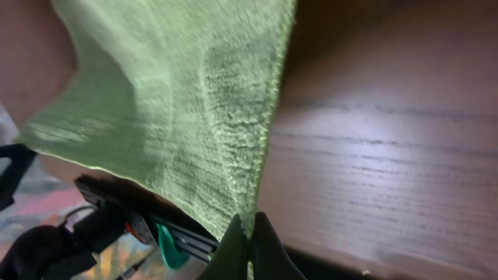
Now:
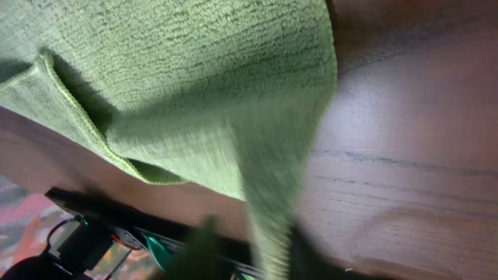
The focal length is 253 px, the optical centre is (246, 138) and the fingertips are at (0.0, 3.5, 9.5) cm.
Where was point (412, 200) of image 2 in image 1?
[438, 162]
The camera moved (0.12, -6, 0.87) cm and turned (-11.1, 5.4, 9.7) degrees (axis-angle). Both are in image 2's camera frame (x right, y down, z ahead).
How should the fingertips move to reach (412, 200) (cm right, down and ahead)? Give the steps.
In image 1: (438, 162)
Lens distortion: small
Without the rotation = (438, 162) rotated by (11.1, -5.4, -9.7) degrees = (402, 84)
Disparity in y = 84 - 200 = -116 px
Pixels from centre = 84 - 138 = -54 px
Depth = (focal length × move down - pixels from centre × move ahead) / disparity = (253 × (-6) - (-54) × 0.87) / (-116) = (-1518 - (-46.98)) / (-116) = -1471.02 / (-116) = 12.7 cm
Right of the camera = (x - centre x) × depth / focal length = (412 - 246) × 12.7 / 253 = 8.3 cm
Down from the camera = (y - centre y) × depth / focal length = (200 - 138) × 12.7 / 253 = 3.1 cm
From the fingertips = (right, down, depth) - fingertips = (8.3, 3.1, 12.7) - (0.0, 3.5, 9.5) = (8.3, -0.4, 3.2) cm
Would closing now pinch that exact spot? no
